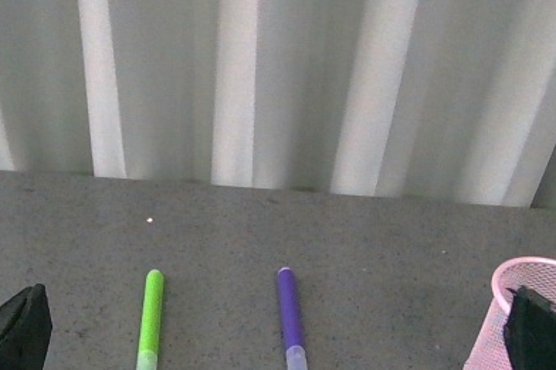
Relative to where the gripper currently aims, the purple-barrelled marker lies 2.0 in to the right and 10.4 in down.
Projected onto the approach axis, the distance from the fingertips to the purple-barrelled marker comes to 9.5 in.
